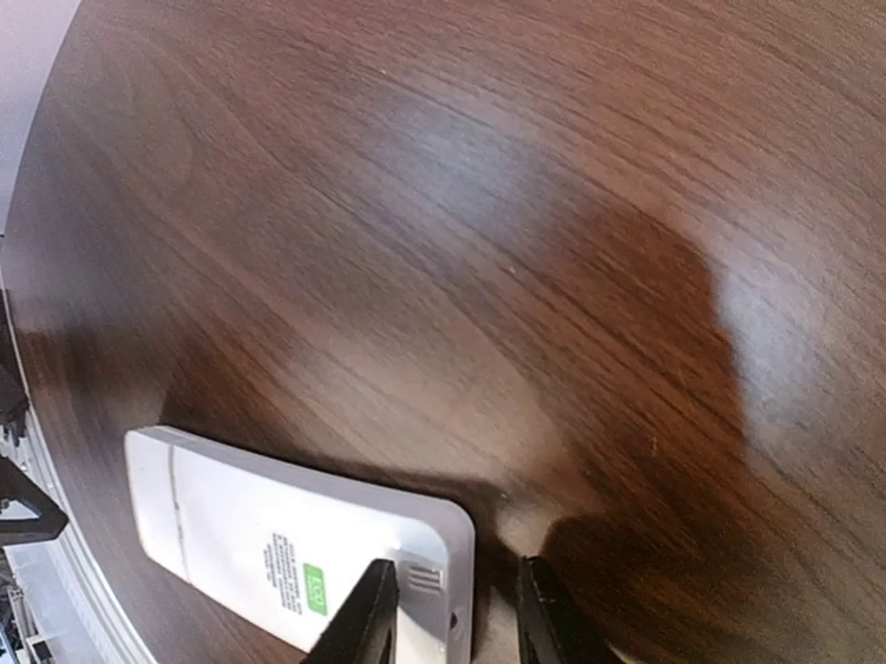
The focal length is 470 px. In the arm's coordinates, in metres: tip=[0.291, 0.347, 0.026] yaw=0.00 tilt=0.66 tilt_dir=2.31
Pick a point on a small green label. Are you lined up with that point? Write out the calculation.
Small green label: at (314, 581)
Going straight down, the gripper lands at: (457, 580)
Offset right in the picture ~ -0.038 m
Offset up in the picture ~ -0.009 m
Picture right, in the arm's axes = (cos(yaw), sin(yaw)) = (cos(0.00), sin(0.00)) = (1.000, 0.000)
Picture up, in the arm's axes = (-sin(yaw), cos(yaw)) = (0.000, 1.000)
Move = offset right * picture right + offset up * picture up = -0.038 * (1.000, 0.000) + (-0.009) * (0.000, 1.000) = (-0.038, -0.009) m
Target = tip + move = (0.291, 0.347) + (-0.038, -0.009) = (0.253, 0.338) m
Length of the move = sqrt((-0.038)**2 + (-0.009)**2) = 0.039 m
Lined up (within 0.02 m)? 0.039 >= 0.02, so no
